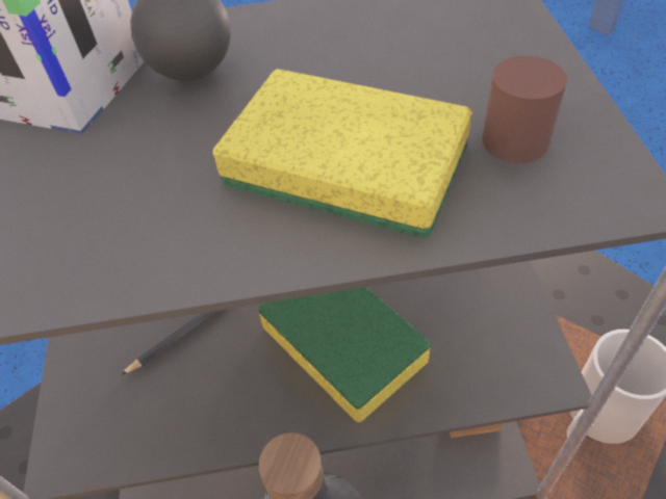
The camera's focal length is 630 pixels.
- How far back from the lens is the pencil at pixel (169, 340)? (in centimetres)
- 47 cm.
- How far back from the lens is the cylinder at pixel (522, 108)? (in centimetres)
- 29 cm.
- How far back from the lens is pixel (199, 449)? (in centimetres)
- 42 cm.
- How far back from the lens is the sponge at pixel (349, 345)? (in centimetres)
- 44 cm.
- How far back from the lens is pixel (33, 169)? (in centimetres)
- 34 cm.
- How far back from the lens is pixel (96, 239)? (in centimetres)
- 30 cm.
